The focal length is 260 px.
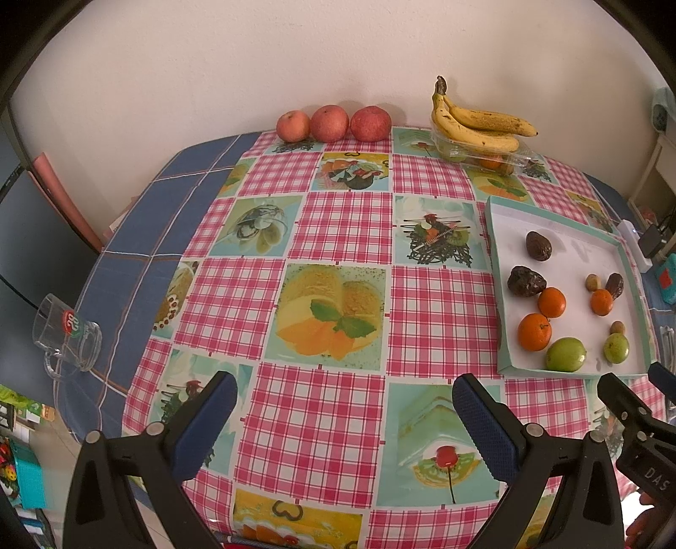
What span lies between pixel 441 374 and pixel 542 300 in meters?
0.145

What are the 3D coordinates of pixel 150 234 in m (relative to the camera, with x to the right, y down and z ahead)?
(-0.346, -0.113, 0.366)

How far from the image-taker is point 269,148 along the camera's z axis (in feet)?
1.467

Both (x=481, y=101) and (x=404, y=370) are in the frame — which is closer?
(x=404, y=370)

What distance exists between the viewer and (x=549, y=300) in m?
0.216

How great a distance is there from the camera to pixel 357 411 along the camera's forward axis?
0.212m

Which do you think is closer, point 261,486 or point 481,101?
point 261,486

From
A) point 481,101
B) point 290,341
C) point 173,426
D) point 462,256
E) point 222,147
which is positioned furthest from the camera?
point 222,147

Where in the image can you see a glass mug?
(64, 334)

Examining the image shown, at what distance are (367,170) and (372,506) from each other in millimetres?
427

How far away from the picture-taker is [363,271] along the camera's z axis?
28.6 centimetres

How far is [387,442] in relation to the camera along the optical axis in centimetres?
19.5

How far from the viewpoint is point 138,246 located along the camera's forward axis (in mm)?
355

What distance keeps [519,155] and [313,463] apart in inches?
19.62

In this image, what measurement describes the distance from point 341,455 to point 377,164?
0.400 meters

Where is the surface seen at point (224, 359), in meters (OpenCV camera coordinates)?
(-0.122, 0.065, 0.246)

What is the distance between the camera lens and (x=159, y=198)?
423 millimetres

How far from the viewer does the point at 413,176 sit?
35.6 cm
